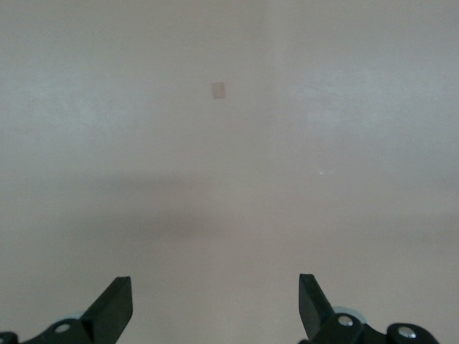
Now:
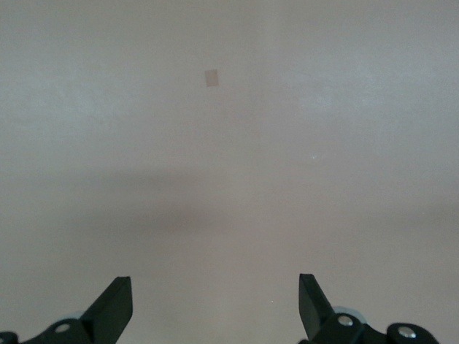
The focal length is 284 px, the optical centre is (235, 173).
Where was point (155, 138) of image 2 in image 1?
[158, 150]
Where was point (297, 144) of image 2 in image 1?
[304, 159]
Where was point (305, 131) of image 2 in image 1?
[313, 146]
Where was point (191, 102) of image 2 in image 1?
[197, 115]
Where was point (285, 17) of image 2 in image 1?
[294, 30]
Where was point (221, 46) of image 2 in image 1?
[229, 58]
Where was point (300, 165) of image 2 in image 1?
[307, 180]
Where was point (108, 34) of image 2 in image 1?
[114, 44]
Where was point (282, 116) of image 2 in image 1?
[290, 130]
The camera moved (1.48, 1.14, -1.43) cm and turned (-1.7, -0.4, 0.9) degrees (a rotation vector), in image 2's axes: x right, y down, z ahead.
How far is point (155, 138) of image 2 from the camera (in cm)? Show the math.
Same point in image 1: (158, 150)
Lens distortion: small
Corrected for the turn = (158, 150) rotated by (1.7, 0.4, -0.9) degrees = (159, 143)
Disparity in y = 143 - 138 = 5 px, too small to triangulate
Estimated depth ≈ 55.4 cm
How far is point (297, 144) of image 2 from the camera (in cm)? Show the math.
Same point in image 1: (304, 159)
Lens distortion: small
Corrected for the turn = (304, 159) rotated by (1.7, 0.4, -0.9) degrees = (306, 149)
Disparity in x = 306 - 297 = 9 px, too small to triangulate
Estimated depth ≈ 54.4 cm
